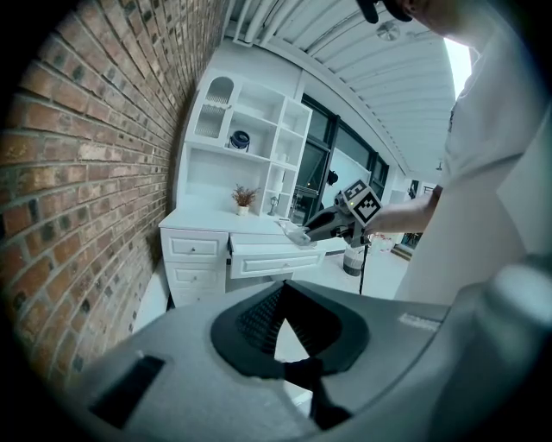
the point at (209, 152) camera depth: 1053 mm
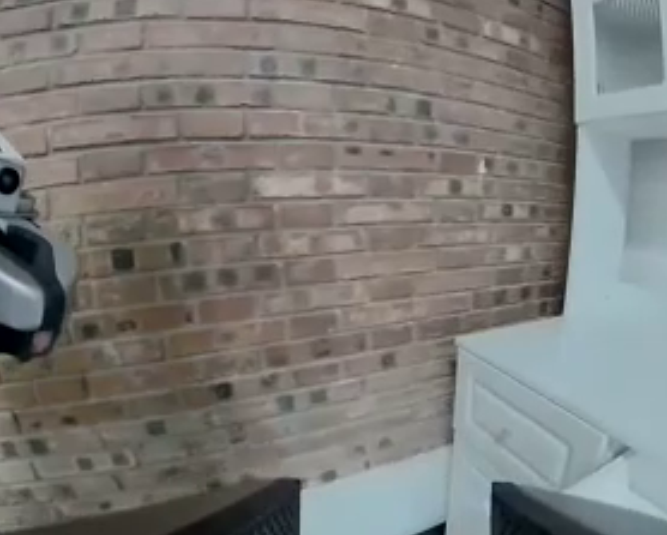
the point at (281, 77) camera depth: 690 mm
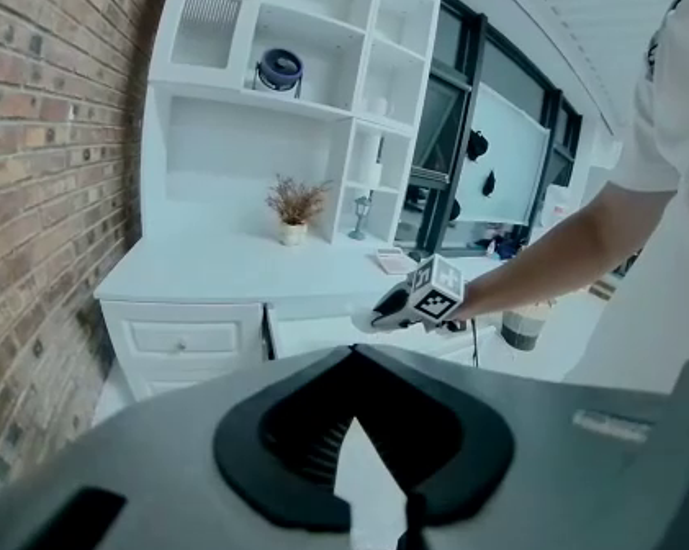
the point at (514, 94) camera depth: 1804 mm
